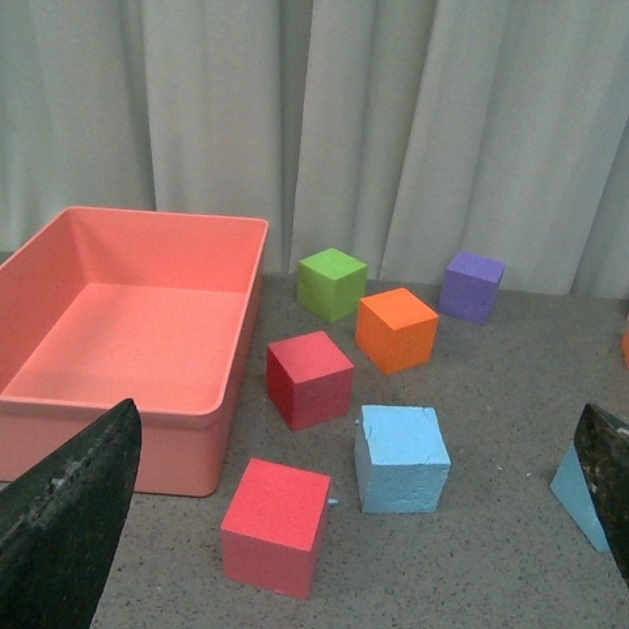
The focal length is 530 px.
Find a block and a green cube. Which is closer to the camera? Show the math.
Block: at (274, 520), depth ~ 33.5 cm
Green cube: at (332, 275), depth ~ 61.5 cm
Compare the depths: 33.5 < 61.5
Closer: block
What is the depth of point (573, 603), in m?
0.364
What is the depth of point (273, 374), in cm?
49.2
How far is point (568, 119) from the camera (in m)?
0.595
